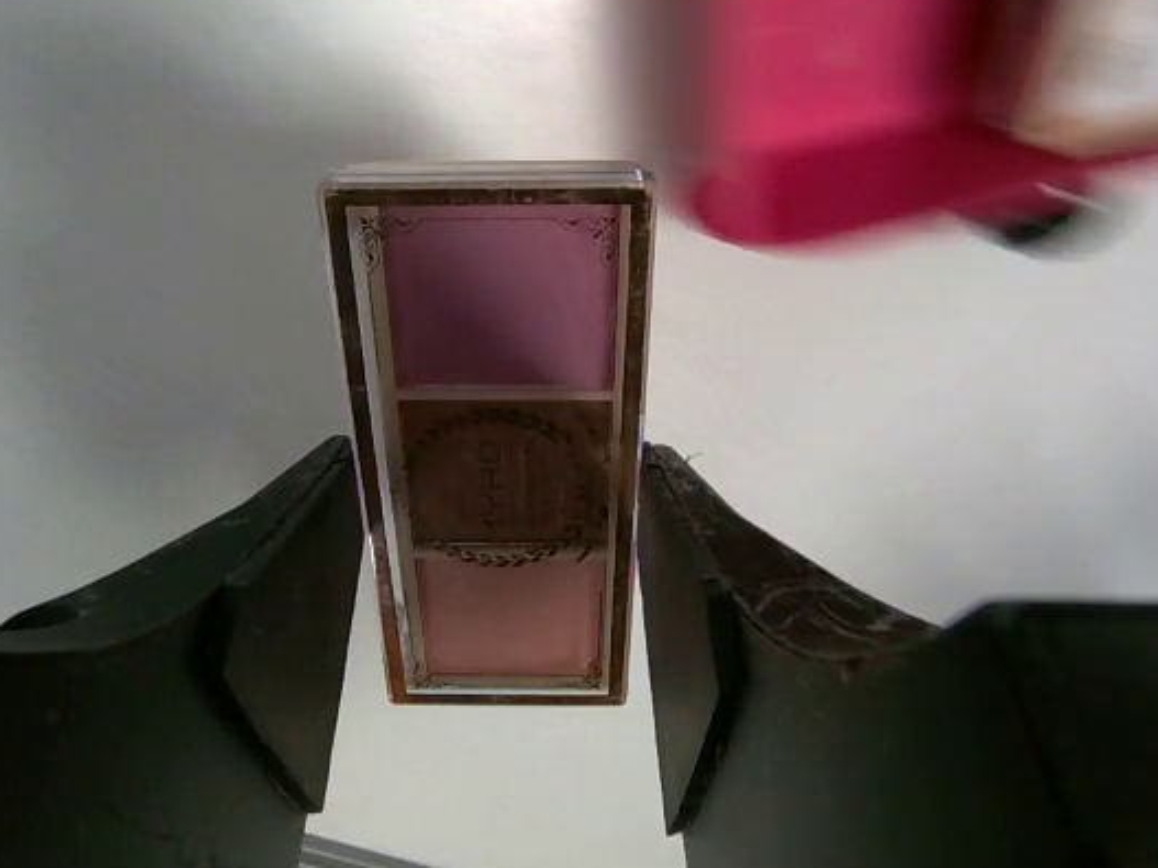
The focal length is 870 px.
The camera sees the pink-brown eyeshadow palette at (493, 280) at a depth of 12.4 centimeters.
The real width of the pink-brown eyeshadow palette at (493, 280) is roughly 4.5 centimeters.
